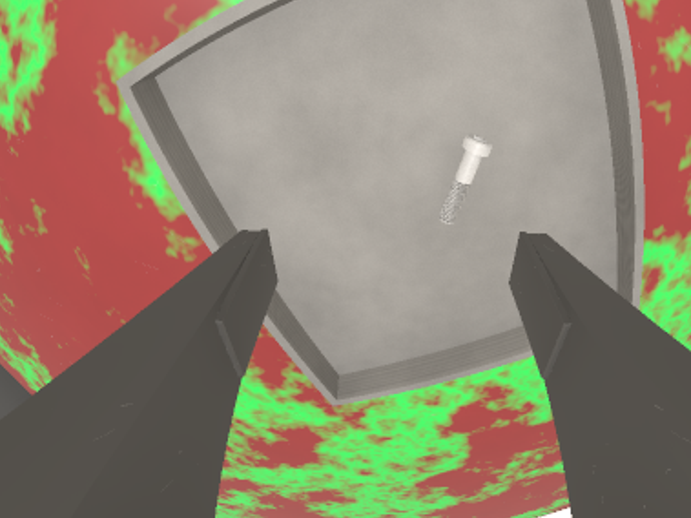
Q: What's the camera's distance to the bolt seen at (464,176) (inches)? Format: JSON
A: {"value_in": 6.2}
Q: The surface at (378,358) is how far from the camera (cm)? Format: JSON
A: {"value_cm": 24.7}
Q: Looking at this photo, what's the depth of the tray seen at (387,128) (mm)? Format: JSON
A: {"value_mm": 158}
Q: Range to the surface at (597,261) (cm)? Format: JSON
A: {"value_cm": 19.0}
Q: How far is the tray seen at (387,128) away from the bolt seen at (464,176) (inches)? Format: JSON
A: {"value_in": 1.5}
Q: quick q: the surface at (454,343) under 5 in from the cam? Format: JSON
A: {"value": false}
